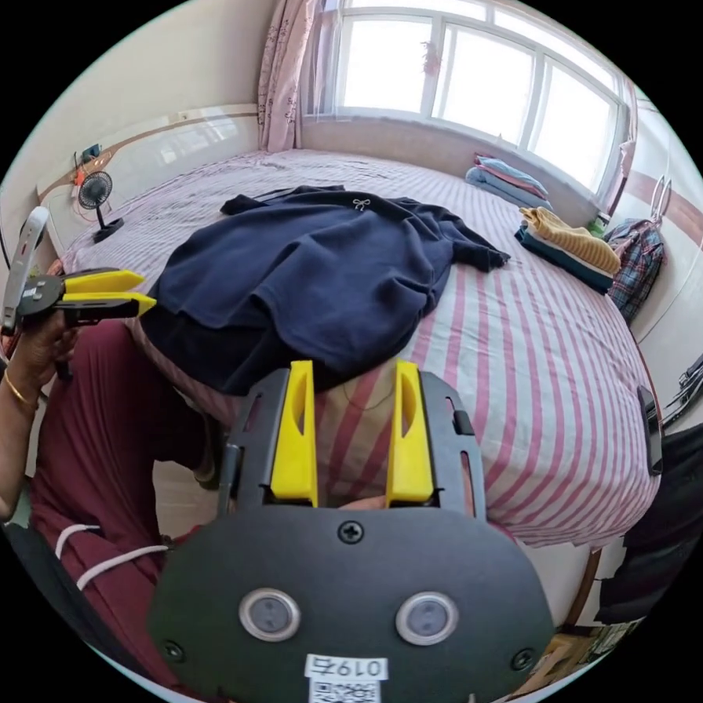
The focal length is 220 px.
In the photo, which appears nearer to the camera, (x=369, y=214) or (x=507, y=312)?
(x=507, y=312)

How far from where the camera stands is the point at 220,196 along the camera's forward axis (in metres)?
0.60

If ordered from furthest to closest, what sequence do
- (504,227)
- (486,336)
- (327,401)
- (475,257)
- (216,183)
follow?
(216,183) > (504,227) > (475,257) > (486,336) > (327,401)

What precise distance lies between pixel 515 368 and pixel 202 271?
43.8cm

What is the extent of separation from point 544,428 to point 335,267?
31.4cm

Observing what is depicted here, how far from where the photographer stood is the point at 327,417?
0.19 m

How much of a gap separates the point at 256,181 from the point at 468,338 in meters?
1.01

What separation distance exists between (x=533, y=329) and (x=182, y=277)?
52.2 cm

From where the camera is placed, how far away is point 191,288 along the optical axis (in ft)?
0.82

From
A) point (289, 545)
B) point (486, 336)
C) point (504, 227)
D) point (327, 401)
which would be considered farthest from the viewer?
point (504, 227)

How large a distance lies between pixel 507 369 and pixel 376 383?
155 mm

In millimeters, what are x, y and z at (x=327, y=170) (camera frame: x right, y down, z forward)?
(-114, -868, 855)

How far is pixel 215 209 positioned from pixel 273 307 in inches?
23.64

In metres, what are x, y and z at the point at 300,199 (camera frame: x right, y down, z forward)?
(-0.131, -0.391, 0.485)

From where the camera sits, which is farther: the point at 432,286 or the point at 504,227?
the point at 504,227

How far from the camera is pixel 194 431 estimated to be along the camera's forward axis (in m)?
0.50

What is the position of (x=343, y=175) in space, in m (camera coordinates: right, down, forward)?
(-0.036, -0.765, 0.787)

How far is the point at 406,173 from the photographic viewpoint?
93.7cm

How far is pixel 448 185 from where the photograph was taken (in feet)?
2.92

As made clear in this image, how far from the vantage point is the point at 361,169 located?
898mm

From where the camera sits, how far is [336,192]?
1.567ft

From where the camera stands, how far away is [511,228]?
60.0 cm
